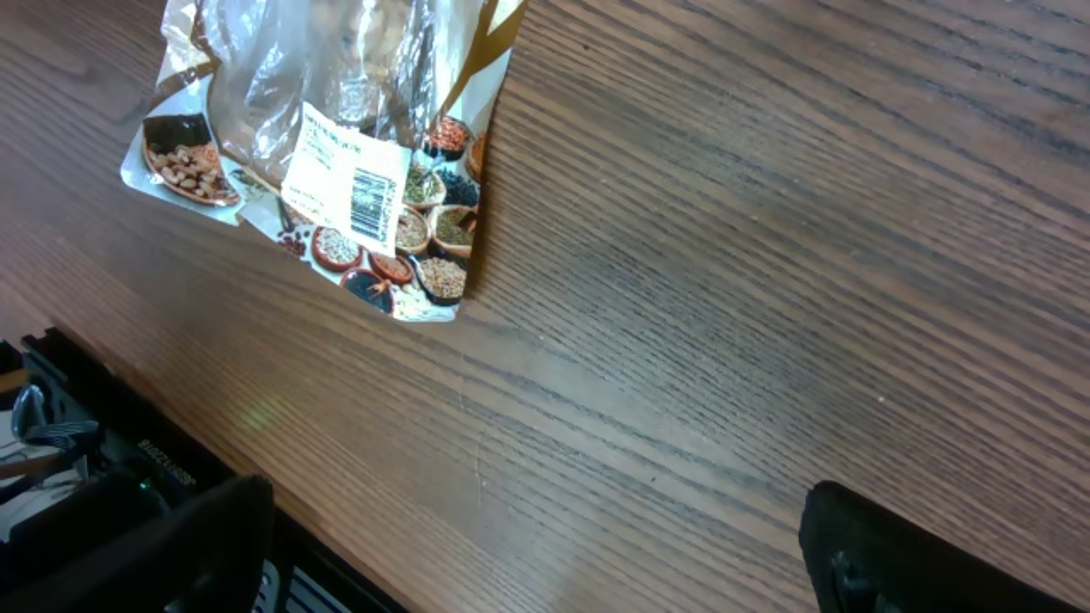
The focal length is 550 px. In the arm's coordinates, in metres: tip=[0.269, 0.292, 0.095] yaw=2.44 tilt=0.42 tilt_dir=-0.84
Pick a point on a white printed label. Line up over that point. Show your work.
White printed label: at (343, 186)
Spot straight below the gripper: (669, 305)
Error right in the image ≈ -0.108 m
Error up in the image ≈ 0.036 m
Image right, in the arm's axes = (cos(yaw), sin(yaw)) = (cos(2.44), sin(2.44)) = (-0.764, 0.645)
Image up, in the arm's axes = (-sin(yaw), cos(yaw)) = (-0.645, -0.764)
Move = error right × image right + error up × image up = -0.108 × (-0.764, 0.645) + 0.036 × (-0.645, -0.764) = (0.059, -0.097) m
Goal = tip + move = (0.269, 0.292) + (0.059, -0.097) = (0.328, 0.195) m
Length of the move = √(0.059² + (-0.097)²) = 0.114 m
Lined up before moving (within 0.02 m)? 0.114 ≥ 0.02, so no
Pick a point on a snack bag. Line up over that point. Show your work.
Snack bag: at (312, 137)
Spot straight below the gripper: (669, 305)
Error right in the image ≈ -0.121 m
Error up in the image ≈ 0.052 m
Image right, in the arm's axes = (cos(yaw), sin(yaw)) = (cos(2.44), sin(2.44)) = (-0.764, 0.645)
Image up, in the arm's axes = (-sin(yaw), cos(yaw)) = (-0.645, -0.764)
Move = error right × image right + error up × image up = -0.121 × (-0.764, 0.645) + 0.052 × (-0.645, -0.764) = (0.059, -0.118) m
Goal = tip + move = (0.269, 0.292) + (0.059, -0.118) = (0.328, 0.174) m
Length of the move = √(0.059² + (-0.118)²) = 0.132 m
Lined up before moving (within 0.02 m)? 0.132 ≥ 0.02, so no
